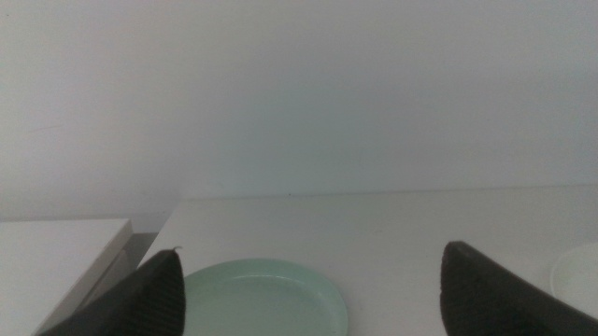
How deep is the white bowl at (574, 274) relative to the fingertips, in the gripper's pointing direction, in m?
Around 0.256 m
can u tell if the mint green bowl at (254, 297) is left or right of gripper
Left
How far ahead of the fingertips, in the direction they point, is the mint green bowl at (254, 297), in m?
Around 0.249 m
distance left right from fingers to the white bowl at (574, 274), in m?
0.275 m to the right
